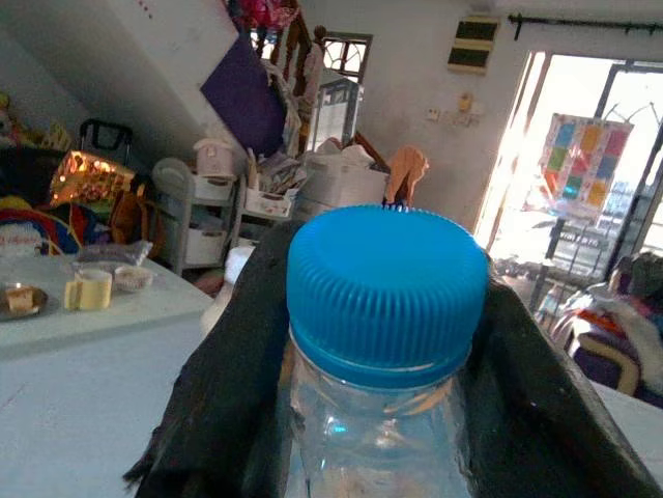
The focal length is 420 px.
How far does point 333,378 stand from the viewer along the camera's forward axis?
0.207ft

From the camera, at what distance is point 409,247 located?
0.218ft

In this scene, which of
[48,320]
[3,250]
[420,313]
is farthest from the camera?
[3,250]

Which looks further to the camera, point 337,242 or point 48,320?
point 48,320

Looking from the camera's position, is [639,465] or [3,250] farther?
[3,250]

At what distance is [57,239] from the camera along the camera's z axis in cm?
135.6

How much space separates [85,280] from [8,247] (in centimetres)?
50.9

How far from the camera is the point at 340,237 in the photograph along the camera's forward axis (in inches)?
2.65

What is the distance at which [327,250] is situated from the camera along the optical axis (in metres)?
0.065

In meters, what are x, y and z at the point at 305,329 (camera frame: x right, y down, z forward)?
(-0.004, 0.013, 0.063)

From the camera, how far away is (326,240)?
0.067 m

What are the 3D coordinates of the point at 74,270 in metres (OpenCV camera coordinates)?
(-0.713, 0.068, 1.153)

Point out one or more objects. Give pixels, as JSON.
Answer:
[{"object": "clear water bottle", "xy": [376, 442]}]

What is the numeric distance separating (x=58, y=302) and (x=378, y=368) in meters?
1.129

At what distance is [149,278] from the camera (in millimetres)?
1160

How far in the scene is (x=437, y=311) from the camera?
0.192 feet

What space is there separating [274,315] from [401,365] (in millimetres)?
20

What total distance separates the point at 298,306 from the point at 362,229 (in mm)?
16
